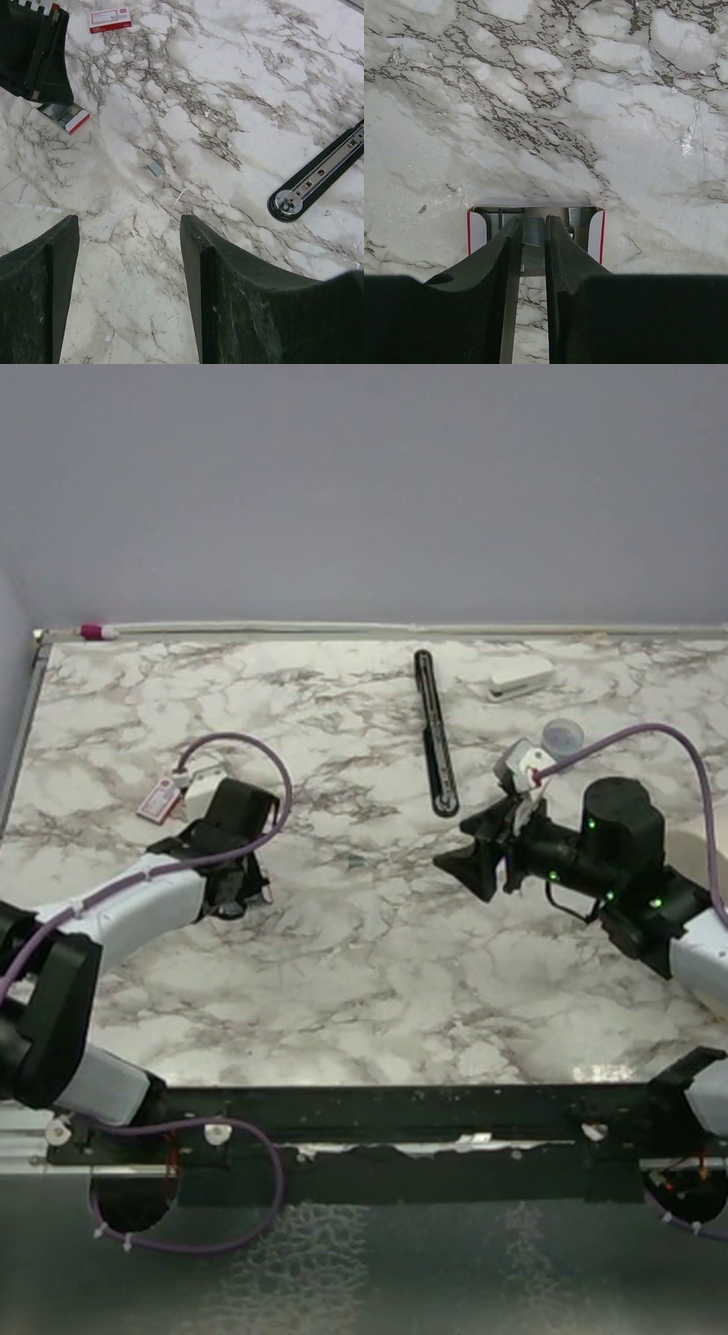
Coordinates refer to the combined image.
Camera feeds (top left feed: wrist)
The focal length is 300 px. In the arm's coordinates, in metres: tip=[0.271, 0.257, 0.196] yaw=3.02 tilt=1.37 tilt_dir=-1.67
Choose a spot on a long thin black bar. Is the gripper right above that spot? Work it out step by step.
Long thin black bar: pixel (331, 163)
Spot straight below the gripper: (150, 282)
Gap right in the picture: about 0.202 m
Gap up in the picture: about 0.113 m
Picture right, in the arm's axes = (cos(yaw), sin(yaw)) = (cos(3.02), sin(3.02)) = (-0.993, 0.121)
Picture up, in the arm's axes = (-sin(yaw), cos(yaw)) = (-0.121, -0.993)
Move = gap right * picture right + gap up * picture up = 0.202 * (-0.993, 0.121) + 0.113 * (-0.121, -0.993) = (-0.214, -0.088) m
New position = tip + move = (0.271, 0.257) + (-0.214, -0.088) = (0.057, 0.169) m
Distance to move = sqrt((-0.214)^2 + (-0.088)^2) = 0.231 m
Lined up (within 0.02 m)? 0.231 >= 0.02, so no
